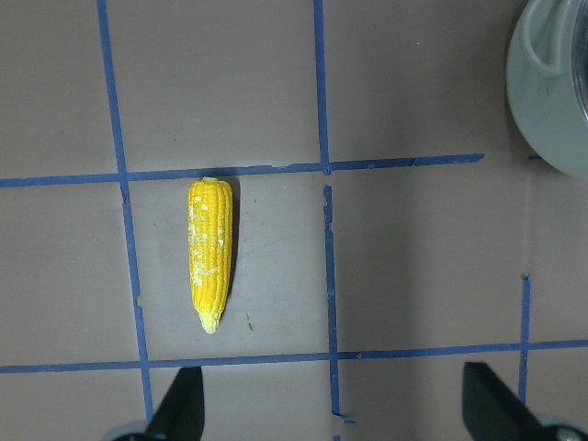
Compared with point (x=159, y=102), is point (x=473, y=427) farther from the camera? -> no
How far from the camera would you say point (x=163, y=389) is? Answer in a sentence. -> By my estimate, point (x=163, y=389) is 543 mm from the camera.
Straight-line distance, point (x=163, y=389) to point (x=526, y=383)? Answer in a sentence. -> The Euclidean distance from point (x=163, y=389) to point (x=526, y=383) measures 463 mm.
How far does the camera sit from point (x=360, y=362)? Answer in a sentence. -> Measured from the camera, point (x=360, y=362) is 536 mm away.
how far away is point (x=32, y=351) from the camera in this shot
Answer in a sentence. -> The camera is separated from point (x=32, y=351) by 534 mm.
